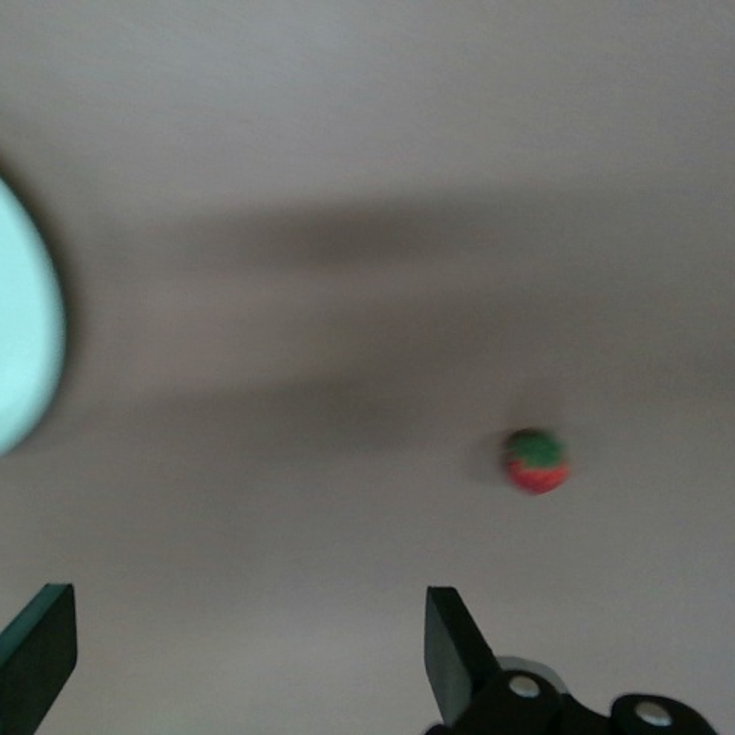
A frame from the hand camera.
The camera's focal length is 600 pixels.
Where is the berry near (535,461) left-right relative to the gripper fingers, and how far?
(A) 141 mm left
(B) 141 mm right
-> B
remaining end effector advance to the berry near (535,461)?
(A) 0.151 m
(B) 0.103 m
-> A
